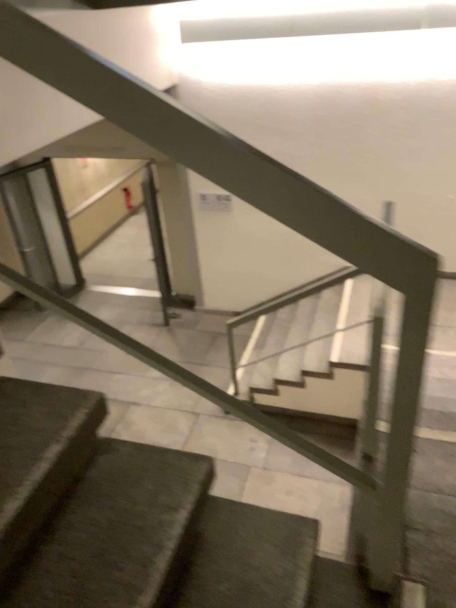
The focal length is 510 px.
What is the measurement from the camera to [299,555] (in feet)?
4.12

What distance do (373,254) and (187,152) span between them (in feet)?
1.14

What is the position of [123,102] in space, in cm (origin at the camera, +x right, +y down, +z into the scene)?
(-17, -32, 83)

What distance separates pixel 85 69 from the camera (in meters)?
0.83

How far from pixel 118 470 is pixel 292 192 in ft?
2.90

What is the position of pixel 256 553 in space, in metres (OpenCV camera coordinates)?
(0.07, 0.63, 1.26)

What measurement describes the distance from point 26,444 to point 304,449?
0.65 metres

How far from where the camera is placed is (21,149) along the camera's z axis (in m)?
3.46

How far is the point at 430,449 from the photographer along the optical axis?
6.35 ft

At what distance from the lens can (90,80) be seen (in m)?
0.83

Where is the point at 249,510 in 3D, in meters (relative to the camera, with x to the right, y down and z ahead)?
(0.06, 0.57, 1.35)

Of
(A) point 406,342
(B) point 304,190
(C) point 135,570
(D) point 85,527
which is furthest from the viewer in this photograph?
(D) point 85,527

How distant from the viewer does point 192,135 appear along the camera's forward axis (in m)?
0.83

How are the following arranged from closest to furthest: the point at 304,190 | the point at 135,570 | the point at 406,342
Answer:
the point at 304,190, the point at 406,342, the point at 135,570

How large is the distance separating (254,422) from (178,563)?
40 centimetres

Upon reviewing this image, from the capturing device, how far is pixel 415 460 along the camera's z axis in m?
1.90

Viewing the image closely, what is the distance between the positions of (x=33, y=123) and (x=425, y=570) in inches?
135

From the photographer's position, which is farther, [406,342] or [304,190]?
[406,342]

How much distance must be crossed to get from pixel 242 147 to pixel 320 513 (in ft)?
13.5

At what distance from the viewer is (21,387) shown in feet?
4.58

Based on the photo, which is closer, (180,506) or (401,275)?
(401,275)

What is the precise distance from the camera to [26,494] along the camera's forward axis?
1.08 m
